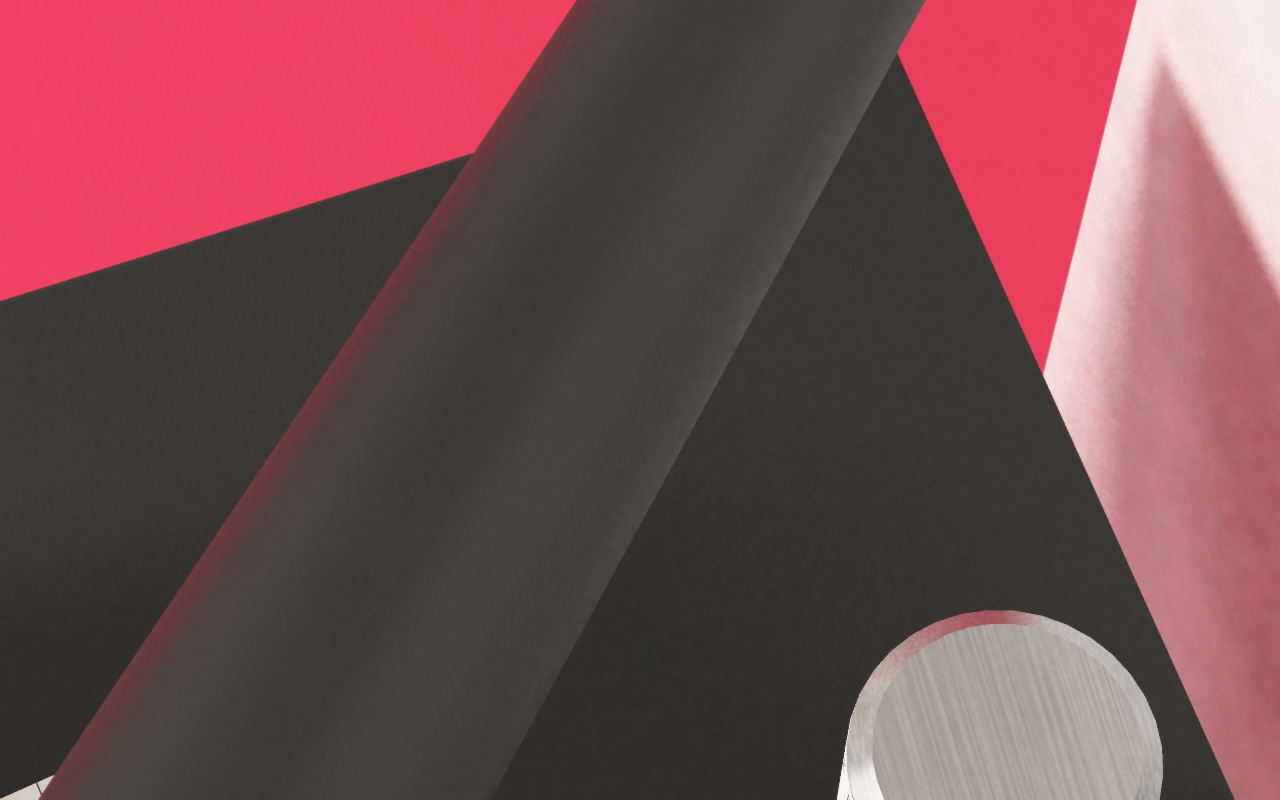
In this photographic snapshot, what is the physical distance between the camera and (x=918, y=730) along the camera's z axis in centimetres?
55.9

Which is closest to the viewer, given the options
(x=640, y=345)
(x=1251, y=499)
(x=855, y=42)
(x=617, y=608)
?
(x=640, y=345)

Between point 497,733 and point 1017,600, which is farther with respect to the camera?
point 1017,600

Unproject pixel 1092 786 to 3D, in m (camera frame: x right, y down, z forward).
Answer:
(0.075, 0.064, 0.554)

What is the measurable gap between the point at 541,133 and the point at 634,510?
5.6 cm

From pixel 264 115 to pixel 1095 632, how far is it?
82.4 cm

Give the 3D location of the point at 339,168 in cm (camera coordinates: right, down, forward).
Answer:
(-13.1, -10.1, 145.9)

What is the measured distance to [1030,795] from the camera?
1.817 feet

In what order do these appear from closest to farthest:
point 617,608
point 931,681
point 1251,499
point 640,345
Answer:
point 640,345
point 931,681
point 617,608
point 1251,499

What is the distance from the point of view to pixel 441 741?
15.05 inches

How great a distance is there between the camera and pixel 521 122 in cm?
45.3

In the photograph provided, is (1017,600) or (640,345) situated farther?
(1017,600)

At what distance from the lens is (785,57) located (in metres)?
0.47

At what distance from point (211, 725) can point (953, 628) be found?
222mm

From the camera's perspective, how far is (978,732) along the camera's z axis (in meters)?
0.56

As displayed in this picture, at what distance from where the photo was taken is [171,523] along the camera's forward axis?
28.34 inches

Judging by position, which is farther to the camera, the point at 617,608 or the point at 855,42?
the point at 617,608

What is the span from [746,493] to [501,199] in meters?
0.29

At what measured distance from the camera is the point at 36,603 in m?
0.71

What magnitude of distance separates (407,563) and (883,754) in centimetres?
18.5

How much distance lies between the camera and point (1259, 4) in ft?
2.46

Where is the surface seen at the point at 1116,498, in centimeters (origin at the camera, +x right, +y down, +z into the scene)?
(14.1, 2.9, 99.2)

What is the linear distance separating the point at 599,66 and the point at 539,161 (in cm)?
2.2
